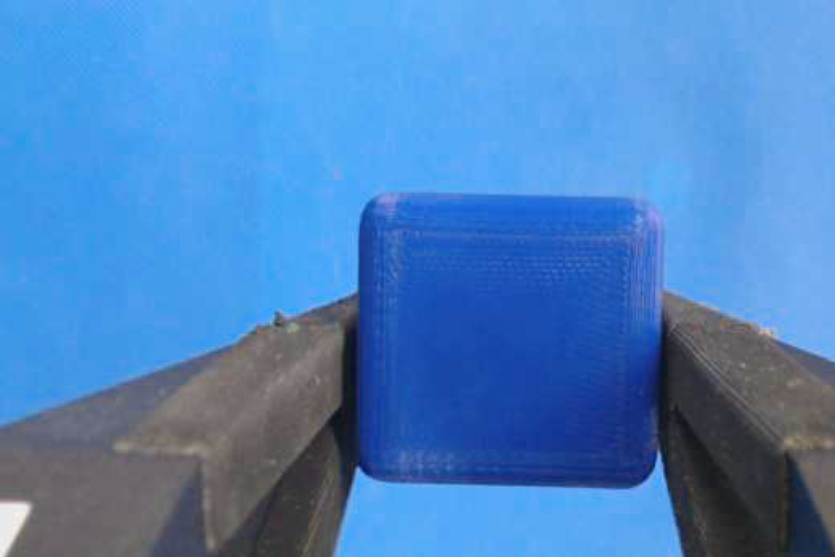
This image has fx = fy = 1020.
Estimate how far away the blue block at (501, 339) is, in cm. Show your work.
Real span: about 3.9 cm
Edge pixels: (358, 337), (658, 343)
Span in the image = sqrt((658 - 358)^2 + (343 - 337)^2) = 300 px
Depth = focal length * real span / span in the image = 1020 * 3.9 / 300 = 13.3 cm
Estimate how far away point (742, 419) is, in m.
0.104
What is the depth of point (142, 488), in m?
0.091
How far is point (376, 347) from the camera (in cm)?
13.3
